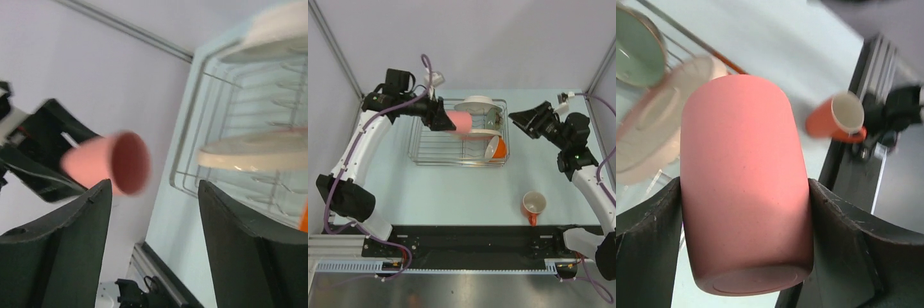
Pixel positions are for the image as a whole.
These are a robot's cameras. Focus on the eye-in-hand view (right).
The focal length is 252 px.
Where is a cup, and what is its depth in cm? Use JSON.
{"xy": [743, 173], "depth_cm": 11.2}
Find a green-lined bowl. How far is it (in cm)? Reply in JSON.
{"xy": [627, 45], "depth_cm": 34.0}
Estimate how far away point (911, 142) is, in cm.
70.2
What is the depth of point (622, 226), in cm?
8.2
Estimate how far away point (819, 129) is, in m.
0.52
